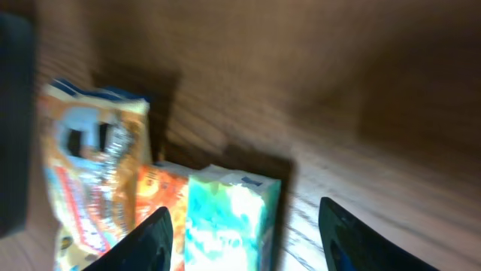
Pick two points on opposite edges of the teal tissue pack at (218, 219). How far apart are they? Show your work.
True span ≈ 5.1 cm
Opposite edges: (187, 217), (274, 223)
Apparent span = √((274 - 187)² + (223 - 217)²) = 87 px
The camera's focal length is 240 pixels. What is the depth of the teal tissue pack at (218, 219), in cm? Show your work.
Distance = focal length × true span / apparent span = 240 × 5.1 / 87 = 14.1 cm
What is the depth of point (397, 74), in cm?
11.4
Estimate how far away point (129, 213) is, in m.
0.179
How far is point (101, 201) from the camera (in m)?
0.176
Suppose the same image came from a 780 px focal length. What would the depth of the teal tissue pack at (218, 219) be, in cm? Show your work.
Distance = focal length × true span / apparent span = 780 × 5.1 / 87 = 45.7 cm
